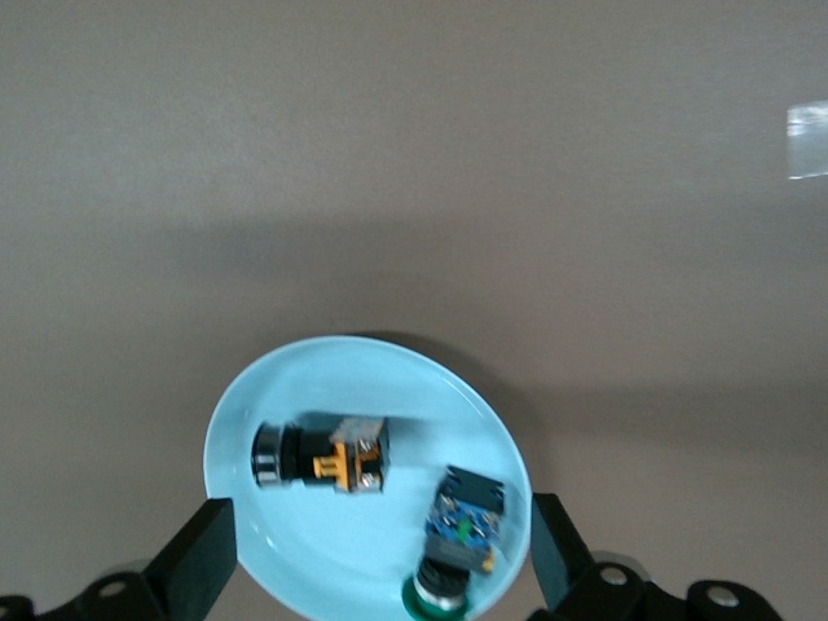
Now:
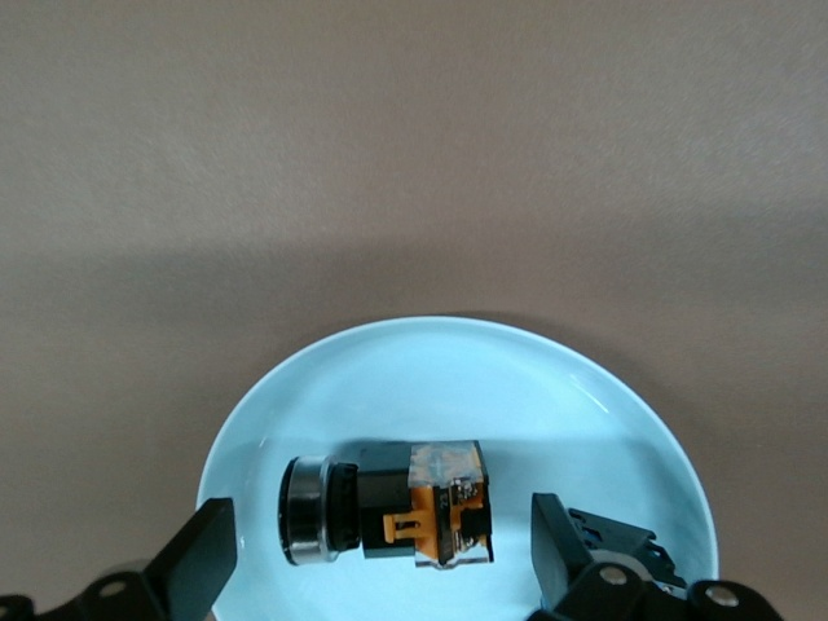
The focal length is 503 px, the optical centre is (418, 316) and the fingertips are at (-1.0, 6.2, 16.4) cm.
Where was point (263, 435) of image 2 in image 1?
[248, 404]
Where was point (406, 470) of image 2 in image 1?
[332, 432]
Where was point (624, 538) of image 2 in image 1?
[476, 485]
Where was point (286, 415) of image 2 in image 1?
[263, 393]
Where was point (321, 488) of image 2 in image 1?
[278, 441]
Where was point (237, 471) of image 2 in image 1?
[231, 428]
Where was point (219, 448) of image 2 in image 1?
[219, 411]
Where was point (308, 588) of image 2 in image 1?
[272, 505]
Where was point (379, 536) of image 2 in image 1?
[312, 472]
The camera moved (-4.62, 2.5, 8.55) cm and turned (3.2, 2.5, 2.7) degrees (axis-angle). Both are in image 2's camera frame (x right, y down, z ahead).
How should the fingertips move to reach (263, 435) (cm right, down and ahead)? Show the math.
In image 1: (248, 404)
Lens distortion: small
Corrected for the turn = (248, 404) rotated by (-3.2, -2.5, -2.7) degrees = (226, 444)
Parallax in x = 226 - 263 = -37 px
Pixels from centre = 226 - 418 = -192 px
Depth = (focal length · move right - pixels from centre · move ahead) / parallax = (503 · (-4.62) - (-192) · 8.55) / (-37) = (-2323.86 - (-1641.6)) / (-37) = -682.26 / (-37) = 18.4 cm
Right of the camera = (x - centre x) · depth / focal length = (263 - 418) · 18.4 / 503 = -5.7 cm
Down from the camera = (y - centre y) · depth / focal length = (435 - 316) · 18.4 / 503 = 4.4 cm
From the fingertips = (right, down, depth) - fingertips = (-5.7, 4.4, 18.4) - (-1.0, 6.2, 16.4) = (-4.7, -1.8, 2.0) cm
Between the fingers? no
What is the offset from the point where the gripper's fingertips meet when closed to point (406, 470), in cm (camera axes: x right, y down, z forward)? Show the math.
In image 1: (332, 432)
Lens distortion: small
Corrected for the turn = (332, 432) rotated by (-3.2, -2.5, -2.7) degrees = (314, 468)
Parallax in x = 314 - 406 = -92 px
Pixels from centre = 314 - 418 = -104 px
Depth = (focal length · move right - pixels from centre · move ahead) / parallax = (503 · (-4.62) - (-104) · 8.55) / (-92) = (-2323.86 - (-889.2)) / (-92) = -1434.66 / (-92) = 15.6 cm
Right of the camera = (x - centre x) · depth / focal length = (406 - 418) · 15.6 / 503 = -0.4 cm
Down from the camera = (y - centre y) · depth / focal length = (470 - 316) · 15.6 / 503 = 4.8 cm
From the fingertips = (right, down, depth) - fingertips = (-0.4, 4.8, 15.6) - (-1.0, 6.2, 16.4) = (0.6, -1.4, -0.8) cm
Between the fingers? maybe
